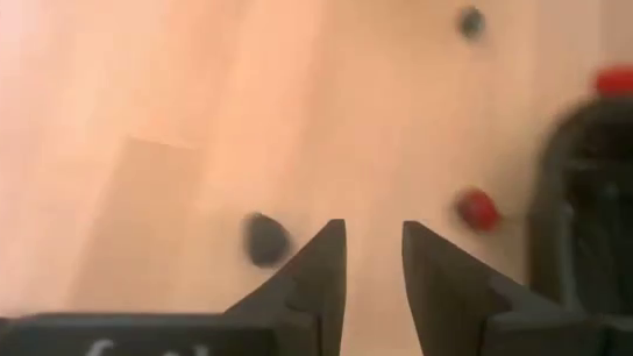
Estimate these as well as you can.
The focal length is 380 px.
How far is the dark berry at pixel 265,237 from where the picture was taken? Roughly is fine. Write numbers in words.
Twenty centimetres
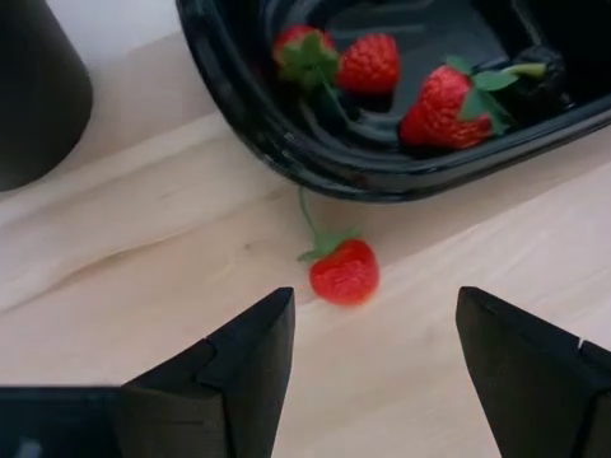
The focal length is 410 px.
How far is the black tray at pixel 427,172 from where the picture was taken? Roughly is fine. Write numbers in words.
Thirteen centimetres
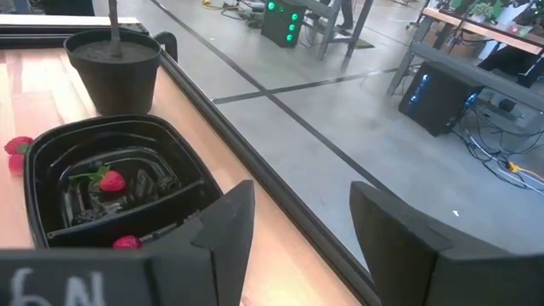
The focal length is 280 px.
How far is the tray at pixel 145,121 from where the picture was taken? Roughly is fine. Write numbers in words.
Thirty-six centimetres
